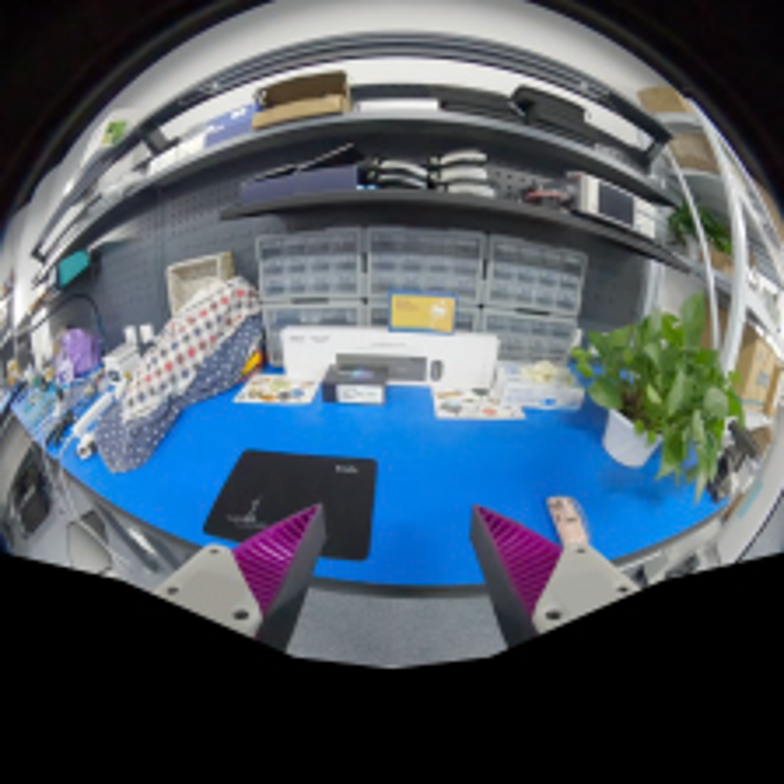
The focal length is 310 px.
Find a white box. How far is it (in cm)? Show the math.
Location: (463, 362)
Edge pixels: (284, 351), (494, 361)
Apparent span = √((494 − 284)² + (361 − 351)²) = 210 px
Real span ≈ 53.0 cm
Distance = focal length × real span / apparent span = 310 × 53.0 / 210 = 78.2 cm
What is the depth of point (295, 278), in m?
0.724
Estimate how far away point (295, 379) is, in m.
0.789
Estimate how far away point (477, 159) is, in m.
0.513
